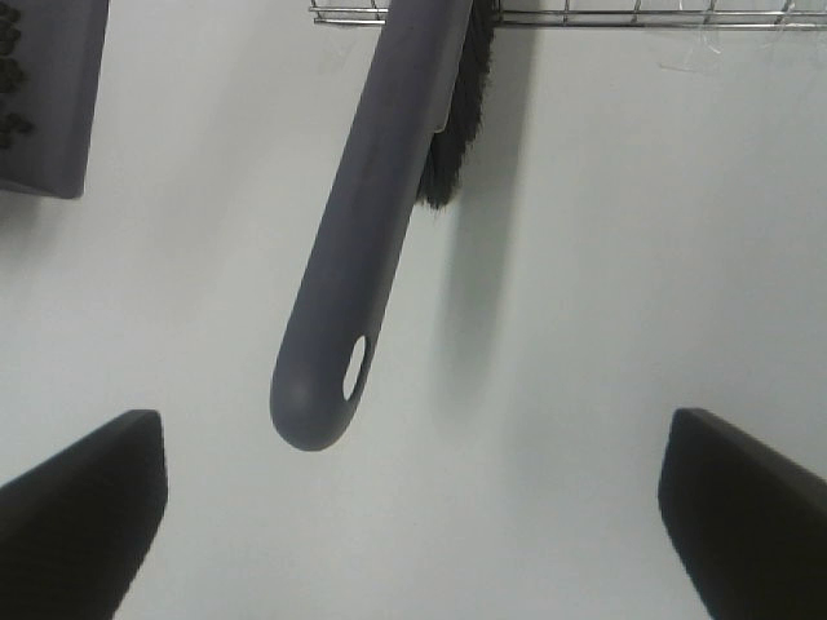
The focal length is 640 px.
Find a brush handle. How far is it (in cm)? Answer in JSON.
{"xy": [375, 208], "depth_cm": 21.7}
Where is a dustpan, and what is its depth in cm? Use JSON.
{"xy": [45, 89], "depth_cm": 41.4}
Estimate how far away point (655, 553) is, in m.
0.301
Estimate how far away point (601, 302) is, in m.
0.330
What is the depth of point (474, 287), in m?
0.343
